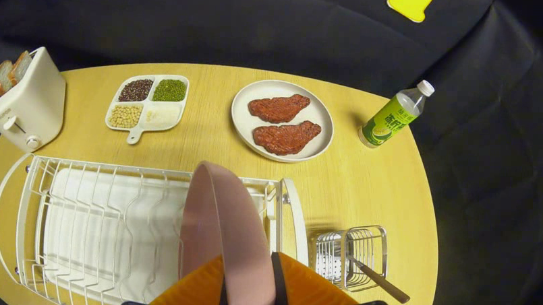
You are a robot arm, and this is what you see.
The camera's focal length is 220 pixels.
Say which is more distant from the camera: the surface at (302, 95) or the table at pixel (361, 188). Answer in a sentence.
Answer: The more distant is the surface at (302, 95).
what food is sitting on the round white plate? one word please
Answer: meat
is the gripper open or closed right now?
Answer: it's closed around a pinkish dish.
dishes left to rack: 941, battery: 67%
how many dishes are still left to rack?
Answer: 941 dishes
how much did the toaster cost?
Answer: i can't tell the price of the toaster from a photo.
